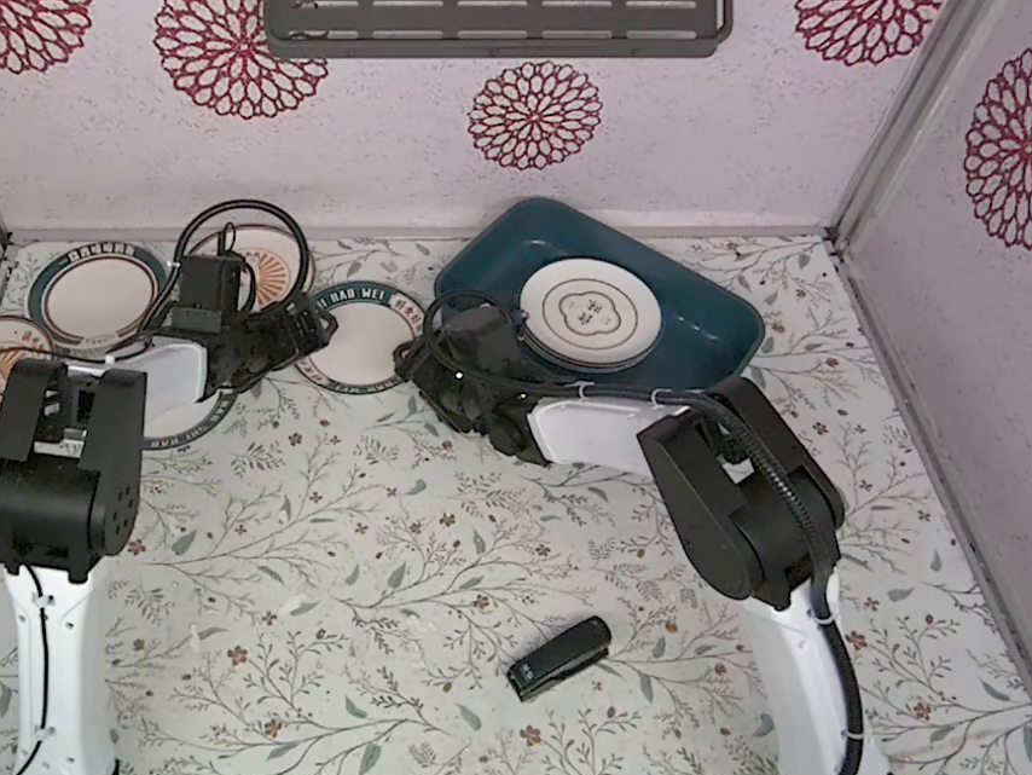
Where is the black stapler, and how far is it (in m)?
(595, 634), 0.849 m
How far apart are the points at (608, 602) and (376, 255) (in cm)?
54.7
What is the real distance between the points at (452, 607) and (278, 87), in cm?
64.8
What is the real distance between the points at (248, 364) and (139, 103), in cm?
39.7
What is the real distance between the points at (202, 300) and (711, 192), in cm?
76.3
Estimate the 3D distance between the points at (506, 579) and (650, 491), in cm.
19.8
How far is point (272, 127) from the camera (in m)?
1.16
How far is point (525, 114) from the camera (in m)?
1.16
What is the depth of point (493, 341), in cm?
84.7
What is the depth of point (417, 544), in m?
0.95
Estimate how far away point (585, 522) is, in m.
0.97
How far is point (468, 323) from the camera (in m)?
0.86
